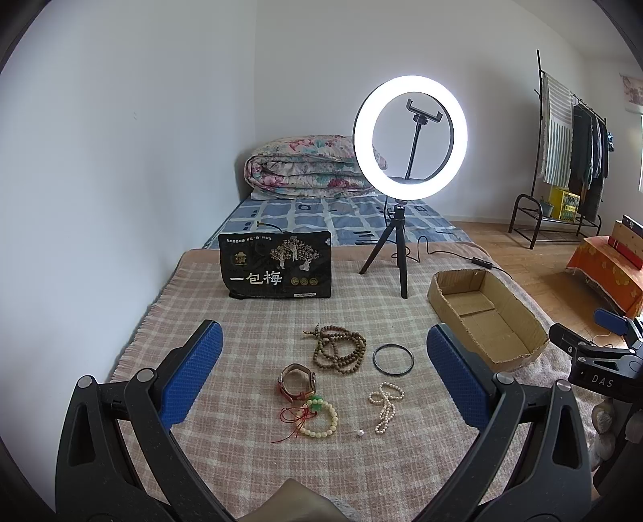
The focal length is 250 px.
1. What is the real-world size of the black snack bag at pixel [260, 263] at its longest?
close to 23 cm
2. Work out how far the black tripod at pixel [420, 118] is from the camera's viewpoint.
Depth: 39 cm.
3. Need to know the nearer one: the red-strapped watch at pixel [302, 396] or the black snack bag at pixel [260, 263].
the red-strapped watch
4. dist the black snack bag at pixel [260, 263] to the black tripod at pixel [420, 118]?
43 cm or so.
